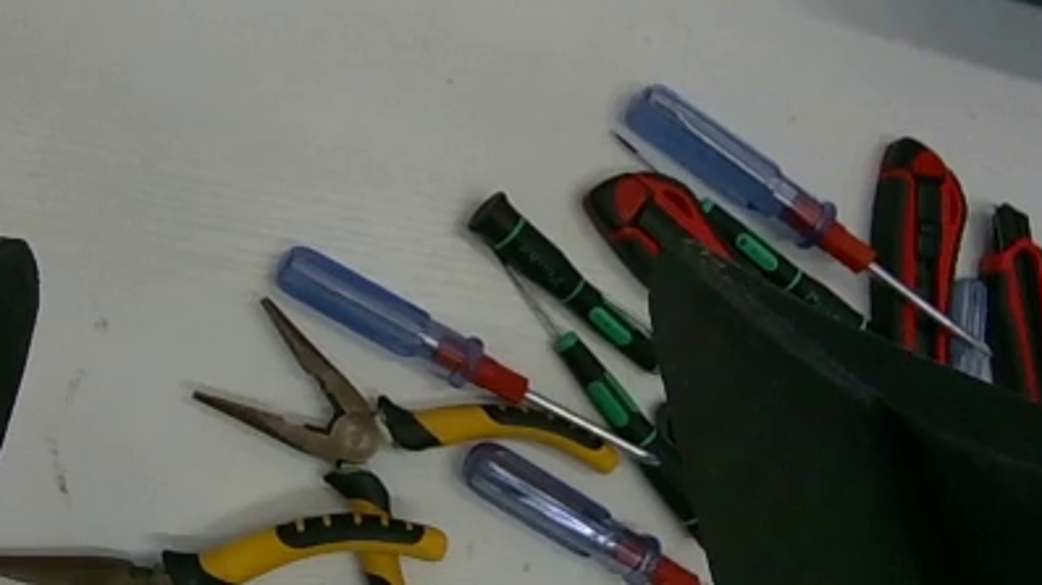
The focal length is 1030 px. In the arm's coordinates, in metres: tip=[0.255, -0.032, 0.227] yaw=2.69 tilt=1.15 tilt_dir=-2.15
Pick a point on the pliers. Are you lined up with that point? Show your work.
Pliers: at (290, 549)
Spot straight below the gripper: (194, 347)
Offset right in the picture ≈ 0.033 m
Offset up in the picture ≈ -0.067 m
Picture right, in the arm's axes = (cos(yaw), sin(yaw)) = (cos(2.69), sin(2.69)) = (-0.900, 0.436)
Picture up, in the arm's axes = (-sin(yaw), cos(yaw)) = (-0.436, -0.900)
Move = offset right · picture right + offset up · picture up = 0.033 · (-0.900, 0.436) + (-0.067) · (-0.436, -0.900) = (0.000, 0.075) m
New position = tip + move = (0.255, -0.032) + (0.000, 0.075) = (0.255, 0.043) m
Length of the move = √(0.000² + 0.075²) = 0.075 m
Lined up (within 0.02 m)? 0.075 ≥ 0.02, so no
